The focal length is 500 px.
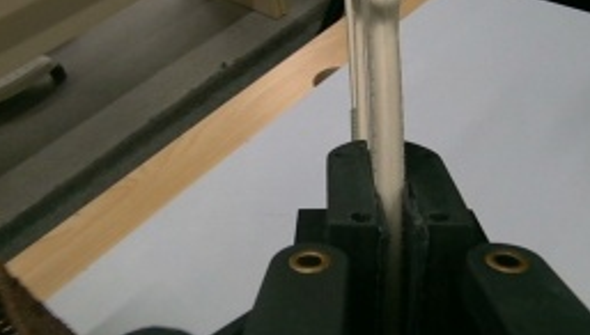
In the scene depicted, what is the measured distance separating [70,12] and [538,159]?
1.32 metres

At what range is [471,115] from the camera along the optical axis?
1.616ft

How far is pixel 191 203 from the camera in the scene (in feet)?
1.62

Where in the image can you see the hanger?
[382,74]

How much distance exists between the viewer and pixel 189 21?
194.7 cm

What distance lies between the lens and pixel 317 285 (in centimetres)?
6.7

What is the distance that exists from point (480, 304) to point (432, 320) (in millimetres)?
16

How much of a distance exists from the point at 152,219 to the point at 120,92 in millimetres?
1336

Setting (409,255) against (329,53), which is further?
(329,53)

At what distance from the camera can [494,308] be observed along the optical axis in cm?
6.1

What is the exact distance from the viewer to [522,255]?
71 mm

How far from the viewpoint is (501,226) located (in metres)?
0.40

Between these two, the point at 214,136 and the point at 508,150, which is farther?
the point at 214,136

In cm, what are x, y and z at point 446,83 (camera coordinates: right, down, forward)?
(16.7, -9.2, 53.3)

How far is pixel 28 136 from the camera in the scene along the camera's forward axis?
65.22 inches

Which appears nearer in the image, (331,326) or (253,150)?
(331,326)

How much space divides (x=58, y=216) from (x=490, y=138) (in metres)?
1.29

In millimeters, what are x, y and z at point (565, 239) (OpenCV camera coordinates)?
(215, 58, 382)
